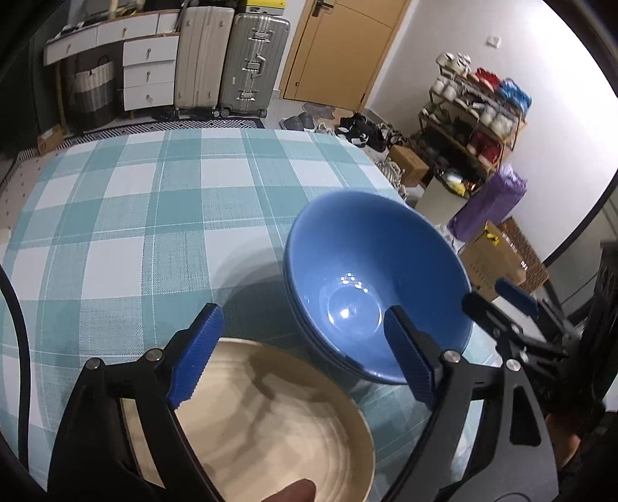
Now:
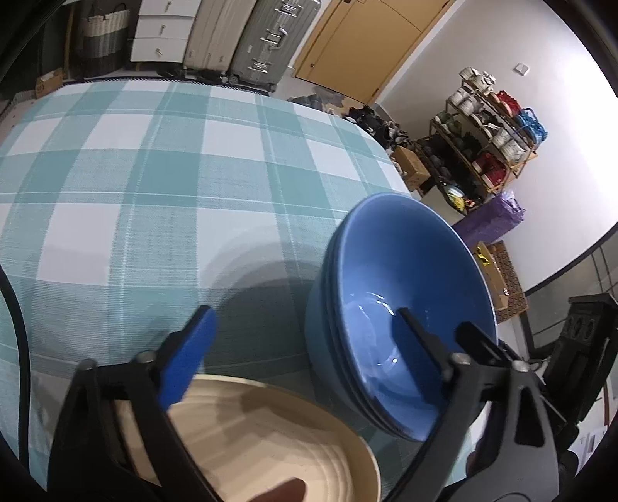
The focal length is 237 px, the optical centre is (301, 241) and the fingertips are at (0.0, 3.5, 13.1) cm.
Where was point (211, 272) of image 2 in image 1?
[219, 276]
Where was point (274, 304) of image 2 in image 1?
[272, 295]
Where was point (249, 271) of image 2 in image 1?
[250, 272]
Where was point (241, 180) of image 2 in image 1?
[237, 204]
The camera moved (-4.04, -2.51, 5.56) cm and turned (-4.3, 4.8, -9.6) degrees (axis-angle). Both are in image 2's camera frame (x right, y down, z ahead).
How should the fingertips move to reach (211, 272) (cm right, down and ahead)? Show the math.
Match in image 1: (219, 276)
Lens distortion: small
Corrected for the turn = (219, 276) rotated by (4.3, -4.8, 9.6) degrees = (193, 243)
Parallax in y = 243 - 272 = -29 px
Pixels from centre = 243 - 241 = 2 px
Depth = (focal length * move down - pixels from centre * move ahead) / parallax = (237 * (-2.51) - 2 * 5.56) / (-29) = (-594.87 - 11.12) / (-29) = -605.99 / (-29) = 20.9 cm
Right of the camera ≈ -8.5 cm
Down from the camera ≈ 2.8 cm
From the fingertips = (right, down, depth) - fingertips = (-8.5, 2.8, 20.9) - (0.0, 3.5, 13.1) = (-8.5, -0.7, 7.8) cm
Between the fingers? no
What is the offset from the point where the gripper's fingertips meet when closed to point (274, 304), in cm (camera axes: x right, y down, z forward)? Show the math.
Match in image 1: (272, 295)
Lens distortion: small
Corrected for the turn = (272, 295) rotated by (4.3, -4.8, 9.6) degrees = (245, 270)
Parallax in y = 270 - 304 = -34 px
Pixels from centre = 270 - 241 = 29 px
Depth = (focal length * move down - pixels from centre * move ahead) / parallax = (237 * (-2.51) - 29 * 5.56) / (-34) = (-594.87 - 161.24) / (-34) = -756.11 / (-34) = 22.2 cm
Right of the camera ≈ -2.6 cm
Down from the camera ≈ 6.1 cm
From the fingertips = (right, down, depth) - fingertips = (-2.6, 6.1, 22.2) - (0.0, 3.5, 13.1) = (-2.6, 2.6, 9.1) cm
Between the fingers? no
